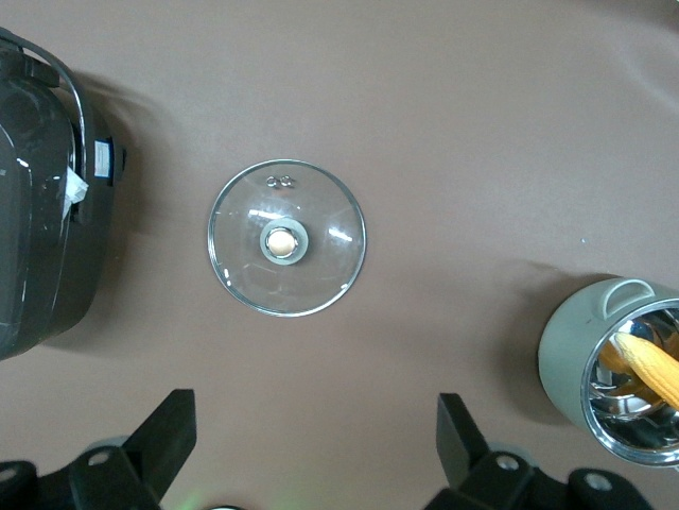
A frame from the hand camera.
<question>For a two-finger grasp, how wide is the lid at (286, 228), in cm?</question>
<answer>24.1 cm.</answer>
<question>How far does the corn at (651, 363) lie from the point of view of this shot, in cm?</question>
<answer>56.3 cm.</answer>
